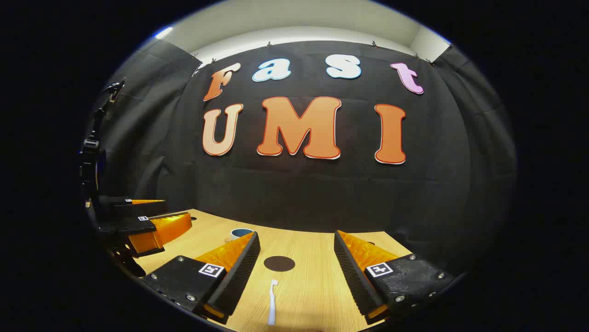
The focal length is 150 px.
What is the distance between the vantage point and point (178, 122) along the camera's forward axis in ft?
2.32

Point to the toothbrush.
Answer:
(272, 302)

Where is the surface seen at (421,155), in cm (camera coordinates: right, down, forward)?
(55.4, -5.6, 45.8)

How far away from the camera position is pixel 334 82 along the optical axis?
1.786 ft

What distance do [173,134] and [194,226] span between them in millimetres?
680

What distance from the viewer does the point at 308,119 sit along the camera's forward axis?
56.7 cm

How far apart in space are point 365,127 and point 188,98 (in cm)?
109.6

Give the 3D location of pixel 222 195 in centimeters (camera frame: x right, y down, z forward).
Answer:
(-37.1, 16.8, 68.2)

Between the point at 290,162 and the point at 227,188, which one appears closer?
the point at 290,162

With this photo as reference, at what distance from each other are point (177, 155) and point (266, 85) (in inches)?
28.04

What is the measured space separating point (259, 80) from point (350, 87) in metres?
0.45

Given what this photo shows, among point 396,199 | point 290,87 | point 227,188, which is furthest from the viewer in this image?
point 227,188

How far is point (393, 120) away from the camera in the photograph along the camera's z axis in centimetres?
48.5

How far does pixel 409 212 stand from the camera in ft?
1.58

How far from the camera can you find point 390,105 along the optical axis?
48.5 centimetres

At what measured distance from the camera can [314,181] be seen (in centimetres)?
57.7

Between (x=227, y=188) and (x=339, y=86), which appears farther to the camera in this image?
(x=227, y=188)

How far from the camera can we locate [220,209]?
692 millimetres

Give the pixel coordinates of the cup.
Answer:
(241, 232)

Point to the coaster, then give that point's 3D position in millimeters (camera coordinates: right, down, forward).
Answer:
(279, 263), at (-44, 316, 334)
